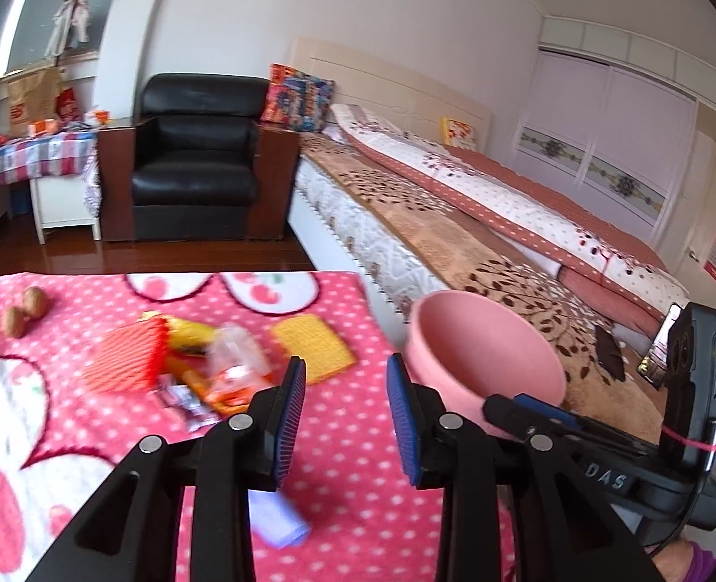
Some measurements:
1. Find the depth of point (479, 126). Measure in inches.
88.2 inches
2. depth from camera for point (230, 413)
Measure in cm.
21.0 centimeters
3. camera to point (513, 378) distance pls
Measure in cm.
42.1 centimeters
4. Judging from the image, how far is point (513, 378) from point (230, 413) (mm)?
400 millimeters
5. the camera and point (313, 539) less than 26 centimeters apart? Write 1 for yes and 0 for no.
1
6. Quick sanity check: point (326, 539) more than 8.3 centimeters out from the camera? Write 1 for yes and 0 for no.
1
